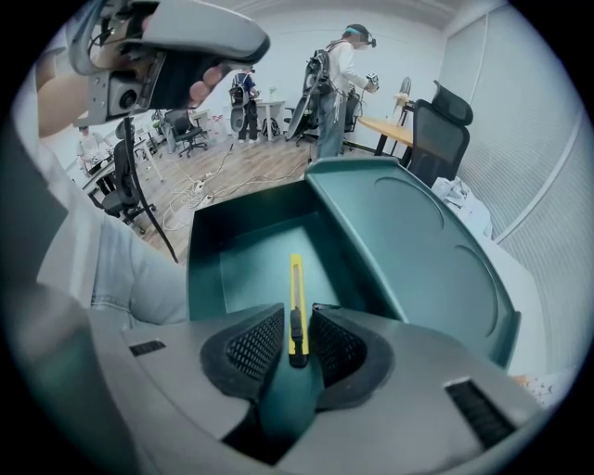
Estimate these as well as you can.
Is point (408, 283) nearer to the point the photo was taken from than point (322, 200)?
1: No
2: Yes
Answer:
2
Depth difference? point (289, 164) vs. point (318, 244).
1: 122.4 cm
2: 85.5 cm
3: 251.3 cm
4: 175.4 cm
Answer:
4
I'd like the distance from the camera to point (255, 147).
1: 29.6 cm
2: 59.4 cm
3: 238.9 cm
4: 119.1 cm
Answer:
3
How far is point (287, 239) from me, looking through this camera?
1: 8.1 cm
2: 16.5 cm
Answer:
2
